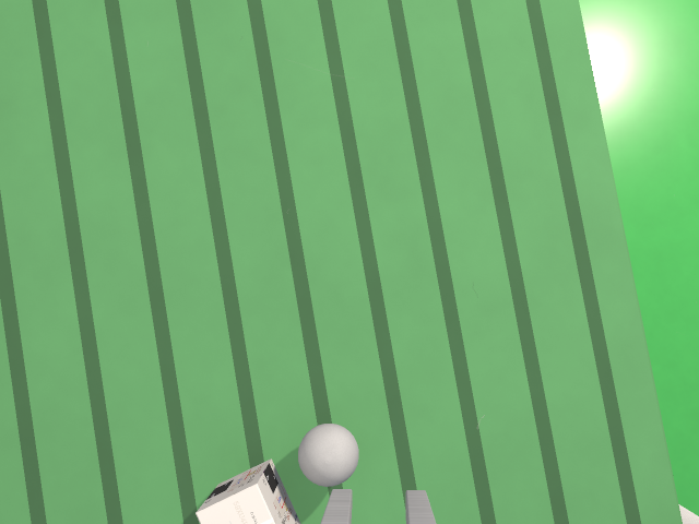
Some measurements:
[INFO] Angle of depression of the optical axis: 86°
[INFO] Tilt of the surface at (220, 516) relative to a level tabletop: 0°
